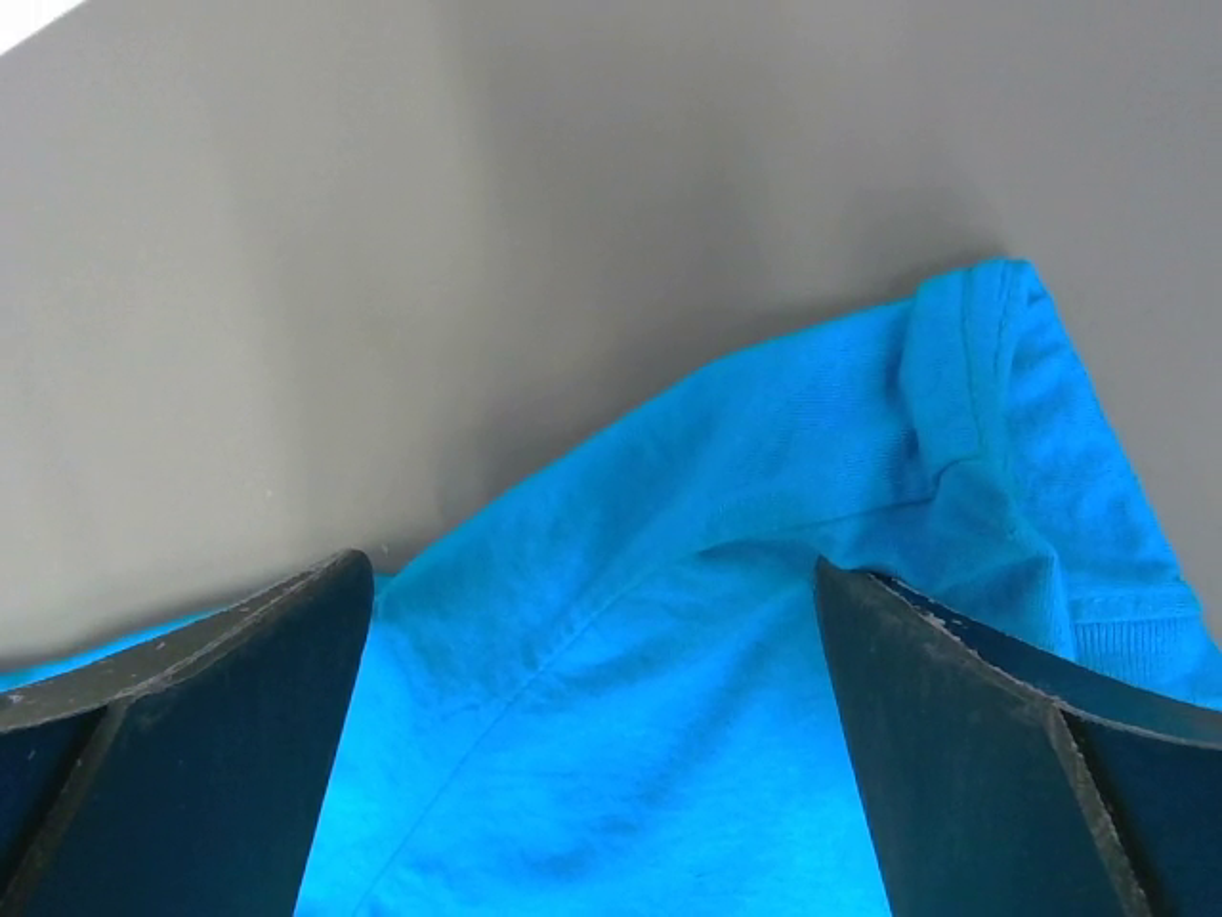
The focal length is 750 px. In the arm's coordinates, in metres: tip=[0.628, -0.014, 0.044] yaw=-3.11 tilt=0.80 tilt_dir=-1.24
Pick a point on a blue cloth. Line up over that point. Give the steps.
Blue cloth: pixel (592, 726)
Where the gripper would land: (596, 563)
Offset right in the picture ≈ -0.001 m
Offset up in the picture ≈ -0.036 m
Picture right, in the arm's axes = (cos(yaw), sin(yaw)) = (cos(-3.11), sin(-3.11)) = (-1.000, -0.032)
Picture up, in the arm's axes = (-sin(yaw), cos(yaw)) = (0.032, -1.000)
Move = offset right × picture right + offset up × picture up = -0.001 × (-1.000, -0.032) + (-0.036) × (0.032, -1.000) = (0.000, 0.036) m
Goal = tip + move = (0.628, -0.014) + (0.000, 0.036) = (0.628, 0.022) m
Length of the move = √(0.000² + 0.036²) = 0.036 m
Lined up before moving (within 0.02 m)? 0.036 ≥ 0.02, so no
